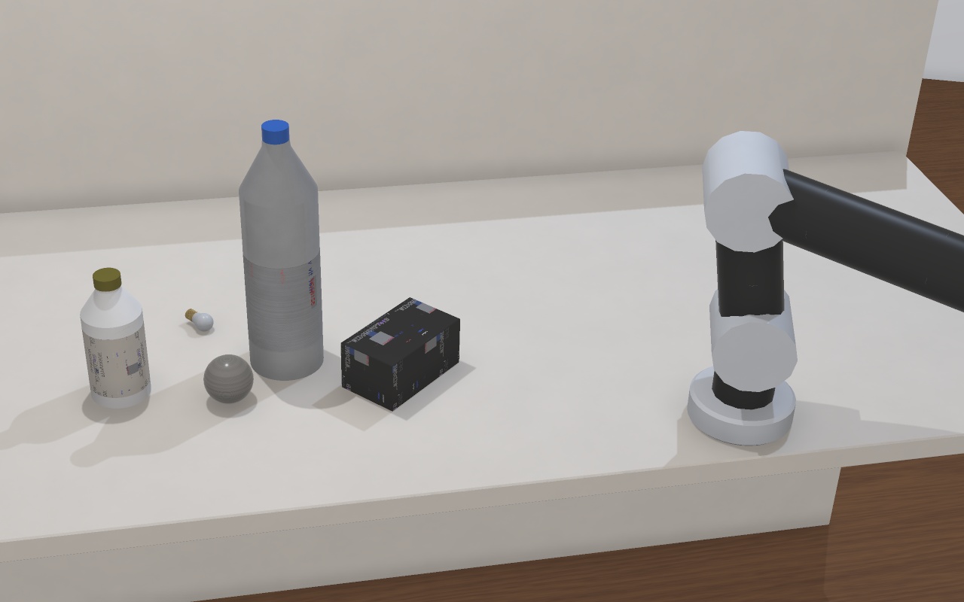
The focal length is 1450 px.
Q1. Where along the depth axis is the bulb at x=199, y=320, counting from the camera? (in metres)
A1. The estimated depth of the bulb at x=199, y=320 from the camera is 1.78 metres.

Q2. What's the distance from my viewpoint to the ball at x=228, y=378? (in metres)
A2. From where the picture was taken, the ball at x=228, y=378 is about 1.63 metres away.

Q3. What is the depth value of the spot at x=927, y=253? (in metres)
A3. The camera depth at the spot at x=927, y=253 is 1.41 metres.

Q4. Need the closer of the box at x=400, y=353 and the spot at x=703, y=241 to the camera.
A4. Out of the box at x=400, y=353 and the spot at x=703, y=241, closest to the camera is the box at x=400, y=353.

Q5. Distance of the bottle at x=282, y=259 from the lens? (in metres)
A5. The range from the camera to the bottle at x=282, y=259 is 1.62 metres.

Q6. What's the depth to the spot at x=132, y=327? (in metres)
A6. The camera depth at the spot at x=132, y=327 is 1.61 metres.

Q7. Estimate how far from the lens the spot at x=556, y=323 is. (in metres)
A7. Measured from the camera, the spot at x=556, y=323 is 1.83 metres away.

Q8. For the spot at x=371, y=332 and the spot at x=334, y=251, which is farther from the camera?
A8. Between the spot at x=371, y=332 and the spot at x=334, y=251, the greater distance from the camera belongs to the spot at x=334, y=251.

